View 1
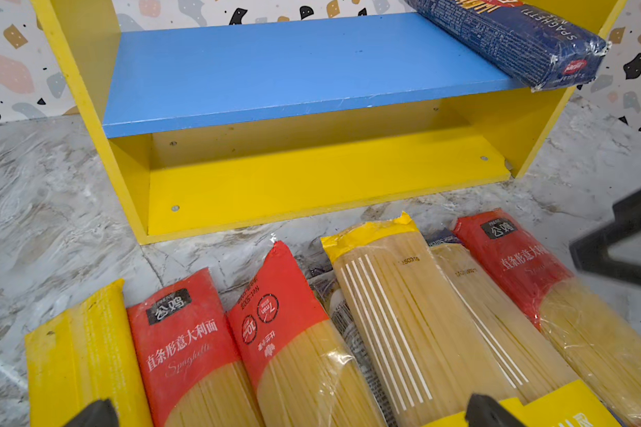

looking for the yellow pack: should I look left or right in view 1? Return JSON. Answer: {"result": "left"}
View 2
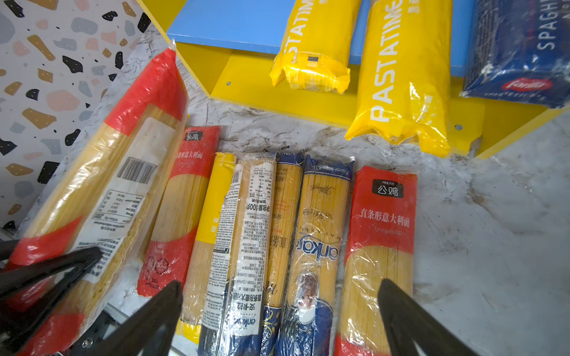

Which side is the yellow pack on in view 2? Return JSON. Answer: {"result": "right"}
